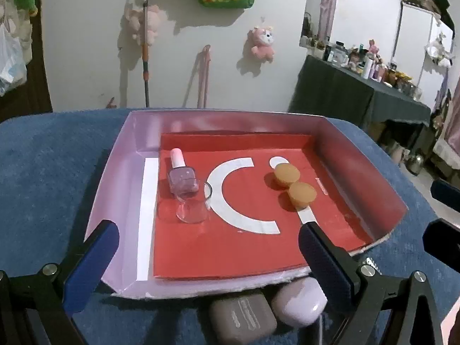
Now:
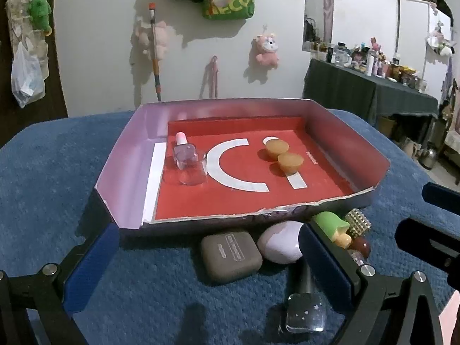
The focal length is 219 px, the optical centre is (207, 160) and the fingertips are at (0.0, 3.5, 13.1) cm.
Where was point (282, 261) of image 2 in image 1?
[297, 326]
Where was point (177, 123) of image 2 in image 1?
[172, 136]
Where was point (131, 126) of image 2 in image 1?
[120, 140]
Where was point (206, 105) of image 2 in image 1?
[206, 115]
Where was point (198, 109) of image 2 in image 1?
[196, 119]
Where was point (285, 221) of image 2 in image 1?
[302, 279]
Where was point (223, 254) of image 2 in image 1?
[237, 323]
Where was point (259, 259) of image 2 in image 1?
[274, 324]
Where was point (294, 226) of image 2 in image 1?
[311, 286]
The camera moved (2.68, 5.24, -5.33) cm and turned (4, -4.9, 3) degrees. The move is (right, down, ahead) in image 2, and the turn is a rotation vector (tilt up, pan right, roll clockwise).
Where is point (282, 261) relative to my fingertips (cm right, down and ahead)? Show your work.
Same point in image 1: (297, 326)
Lens distortion: too large to triangulate
Depth ≈ 16.5 cm
Right of the camera ≈ 6.4 cm
Down from the camera ≈ 8.6 cm
From the fingertips = (right, down, depth) - fingertips = (6.4, 8.6, 16.5) - (0.0, 3.5, 13.1) = (6.4, 5.1, 3.4) cm
Is that point where the fingertips would close? no
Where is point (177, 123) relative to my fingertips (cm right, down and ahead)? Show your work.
Same point in image 1: (172, 136)
Lens distortion: small
With the camera's turn undone = (172, 136) rotated by (-4, 4.9, -3) degrees = (190, 153)
Shift in y = 153 - 123 = 30 px
Pixels from centre = 153 - 160 = -7 px
Depth = (focal length * move down - pixels from centre * move ahead) / shift = (219 * 5.24 - (-7) * (-5.33)) / 30 = (1147.56 - 37.31) / 30 = 1110.25 / 30 = 37.0 cm
Right of the camera = (x - centre x) * depth / focal length = (177 - 207) * 37.0 / 219 = -5.1 cm
Down from the camera = (y - centre y) * depth / focal length = (123 - 160) * 37.0 / 219 = -6.3 cm
From the fingertips = (right, down, depth) - fingertips = (-5.1, -6.3, 37.0) - (0.0, 3.5, 13.1) = (-5.1, -9.8, 23.9) cm
Is that point where the fingertips would close? no
